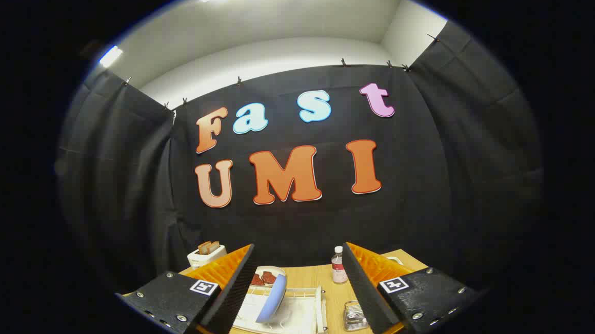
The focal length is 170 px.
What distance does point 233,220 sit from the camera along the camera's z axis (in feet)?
2.692

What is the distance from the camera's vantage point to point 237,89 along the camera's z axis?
3.247 feet

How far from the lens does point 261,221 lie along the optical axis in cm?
79.5

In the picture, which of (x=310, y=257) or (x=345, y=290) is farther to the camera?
(x=310, y=257)

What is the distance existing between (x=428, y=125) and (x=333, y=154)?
0.645m

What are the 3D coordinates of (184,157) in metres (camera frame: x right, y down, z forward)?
(-0.740, -0.088, 0.929)

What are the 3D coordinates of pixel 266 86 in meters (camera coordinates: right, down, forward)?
(-0.198, -0.597, 0.959)

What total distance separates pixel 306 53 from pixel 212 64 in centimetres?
84.1

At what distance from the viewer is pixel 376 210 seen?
73.0 cm

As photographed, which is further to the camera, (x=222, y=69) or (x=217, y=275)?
(x=222, y=69)

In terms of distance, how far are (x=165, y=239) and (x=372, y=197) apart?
121.8cm

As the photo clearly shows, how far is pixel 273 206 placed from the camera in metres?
0.800

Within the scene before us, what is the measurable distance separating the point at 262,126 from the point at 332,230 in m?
0.723

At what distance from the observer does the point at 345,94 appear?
862mm

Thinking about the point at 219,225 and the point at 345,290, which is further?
the point at 219,225

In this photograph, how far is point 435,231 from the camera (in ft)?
2.107

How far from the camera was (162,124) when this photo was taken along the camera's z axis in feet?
2.891

